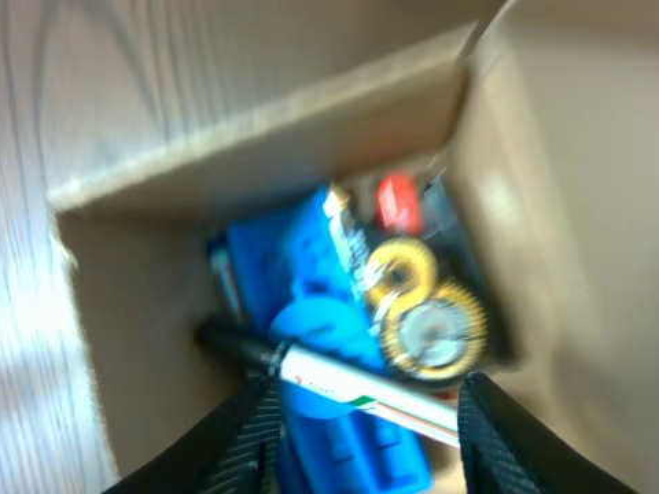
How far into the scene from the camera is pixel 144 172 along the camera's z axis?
0.429 feet

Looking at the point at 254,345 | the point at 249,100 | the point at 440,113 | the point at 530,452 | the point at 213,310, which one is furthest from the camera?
the point at 249,100

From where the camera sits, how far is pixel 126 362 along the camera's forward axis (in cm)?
15.4

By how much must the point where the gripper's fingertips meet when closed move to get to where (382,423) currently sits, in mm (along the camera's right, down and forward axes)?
(16, 44, 101)

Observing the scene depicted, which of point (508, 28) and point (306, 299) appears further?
point (306, 299)

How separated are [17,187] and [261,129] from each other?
0.209 metres

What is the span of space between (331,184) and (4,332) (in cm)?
20.8

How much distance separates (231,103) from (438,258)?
136 mm

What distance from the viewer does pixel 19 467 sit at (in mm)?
261

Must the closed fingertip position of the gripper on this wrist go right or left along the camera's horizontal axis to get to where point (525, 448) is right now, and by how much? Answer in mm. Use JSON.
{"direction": "right", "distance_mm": 21}

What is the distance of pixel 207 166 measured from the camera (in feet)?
0.454

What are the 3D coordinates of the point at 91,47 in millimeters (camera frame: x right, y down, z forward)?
(-131, -111, 256)

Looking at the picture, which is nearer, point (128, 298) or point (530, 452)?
point (530, 452)

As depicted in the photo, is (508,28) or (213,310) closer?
(508,28)

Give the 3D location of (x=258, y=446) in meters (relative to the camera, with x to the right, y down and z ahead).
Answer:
(-0.013, 0.038, 0.086)

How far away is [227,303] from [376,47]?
0.484ft

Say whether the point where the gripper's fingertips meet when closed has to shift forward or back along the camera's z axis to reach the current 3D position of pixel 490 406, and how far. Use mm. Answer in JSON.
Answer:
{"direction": "back", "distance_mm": 18}

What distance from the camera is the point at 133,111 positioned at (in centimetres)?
25.0

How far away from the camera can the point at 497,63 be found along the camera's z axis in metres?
0.113

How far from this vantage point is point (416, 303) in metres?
0.181

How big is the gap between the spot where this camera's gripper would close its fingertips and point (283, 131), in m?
0.079

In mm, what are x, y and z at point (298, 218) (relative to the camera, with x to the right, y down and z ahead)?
(-14, -13, 216)

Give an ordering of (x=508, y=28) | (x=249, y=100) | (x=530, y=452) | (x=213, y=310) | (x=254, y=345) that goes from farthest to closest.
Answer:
(x=249, y=100)
(x=213, y=310)
(x=254, y=345)
(x=508, y=28)
(x=530, y=452)

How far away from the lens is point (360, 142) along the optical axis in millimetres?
159

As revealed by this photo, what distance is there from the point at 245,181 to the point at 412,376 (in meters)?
0.103

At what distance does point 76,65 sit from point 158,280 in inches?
6.16

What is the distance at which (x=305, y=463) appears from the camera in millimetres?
203
